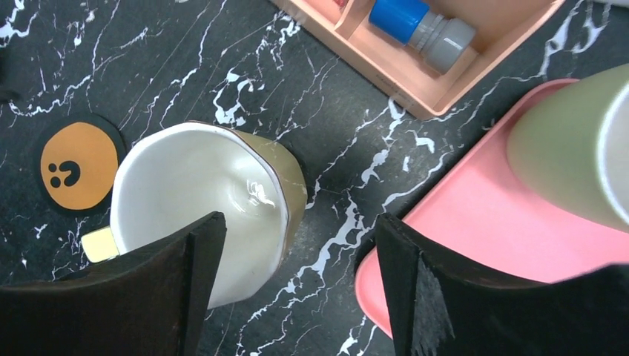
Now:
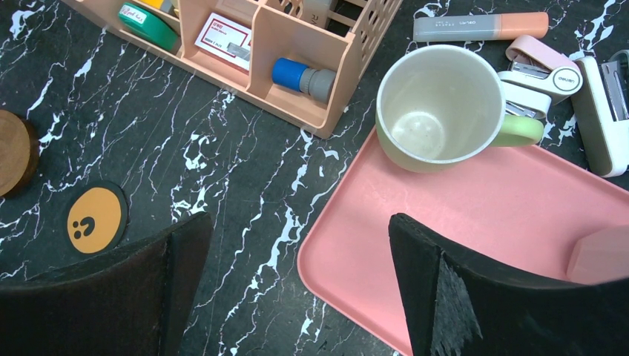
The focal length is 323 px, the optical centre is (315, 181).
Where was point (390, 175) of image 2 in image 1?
[499, 189]
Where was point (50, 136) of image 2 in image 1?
[11, 29]
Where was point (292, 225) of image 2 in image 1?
[353, 226]
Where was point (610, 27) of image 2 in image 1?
out of view
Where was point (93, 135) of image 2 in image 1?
[77, 42]
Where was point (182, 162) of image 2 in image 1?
[211, 110]
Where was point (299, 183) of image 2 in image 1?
[372, 174]
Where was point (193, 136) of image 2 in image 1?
[230, 76]
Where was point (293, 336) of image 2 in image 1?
[329, 353]
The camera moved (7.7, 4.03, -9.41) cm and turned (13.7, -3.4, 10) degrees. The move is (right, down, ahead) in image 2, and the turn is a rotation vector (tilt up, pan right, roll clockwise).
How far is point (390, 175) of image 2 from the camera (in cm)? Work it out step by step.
In image 1: (499, 189)
Lens distortion: small
Without the rotation = (499, 189) rotated by (-13.7, 3.4, -10) degrees = (535, 233)
Shift in x = 535 - 390 = 145 px
Pixels from centre = 535 - 315 = 220 px
Depth = (focal length * move right - pixels from centre * move ahead) / shift = (323 * 7.7 - 220 * (-9.41)) / 145 = (2487.1 - (-2070.2)) / 145 = 4557.3 / 145 = 31.4 cm
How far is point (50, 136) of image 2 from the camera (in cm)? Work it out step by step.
In image 1: (11, 29)
Lens distortion: small
Without the rotation = (11, 29) rotated by (-13.7, 3.4, -10) degrees = (48, 166)
Shift in y = 166 - 136 = 30 px
Pixels from centre = 166 - 181 = -15 px
Depth = (focal length * move down - pixels from centre * move ahead) / shift = (323 * 4.03 - (-15) * (-9.41)) / 30 = (1301.69 - 141.15) / 30 = 1160.54 / 30 = 38.7 cm
